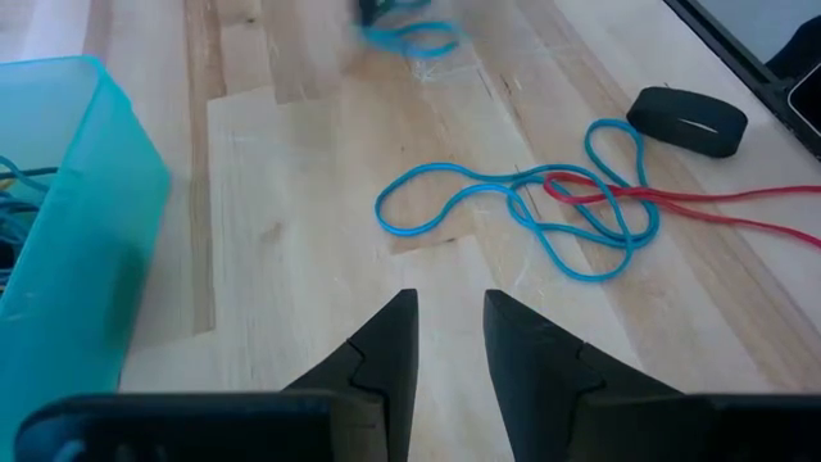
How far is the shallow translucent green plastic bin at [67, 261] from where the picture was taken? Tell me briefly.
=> Roughly 156 millimeters from the viewpoint.
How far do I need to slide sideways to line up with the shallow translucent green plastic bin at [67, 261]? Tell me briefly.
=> 142 millimeters left or so.
